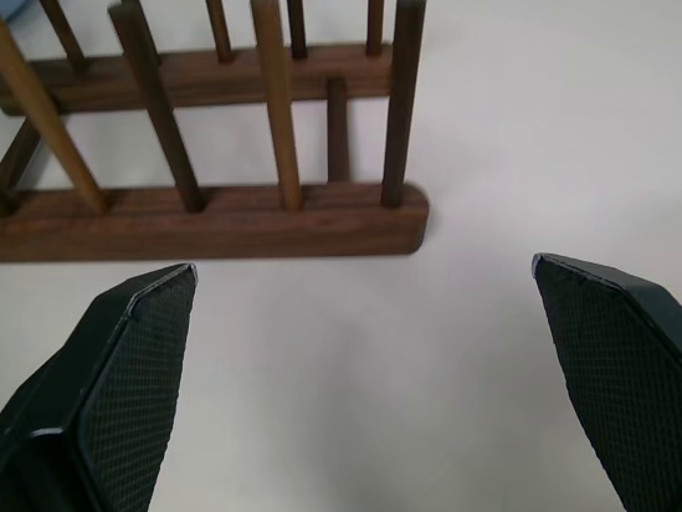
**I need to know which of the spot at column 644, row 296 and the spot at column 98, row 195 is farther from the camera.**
spot at column 98, row 195

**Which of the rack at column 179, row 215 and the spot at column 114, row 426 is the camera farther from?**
rack at column 179, row 215

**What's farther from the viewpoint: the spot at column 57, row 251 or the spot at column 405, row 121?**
spot at column 57, row 251

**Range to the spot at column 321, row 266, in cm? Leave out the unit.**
20.4

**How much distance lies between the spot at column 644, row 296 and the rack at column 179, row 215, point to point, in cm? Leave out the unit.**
15.9

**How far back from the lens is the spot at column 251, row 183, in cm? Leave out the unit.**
23.1

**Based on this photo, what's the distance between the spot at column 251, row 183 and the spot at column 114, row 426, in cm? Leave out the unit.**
17.8

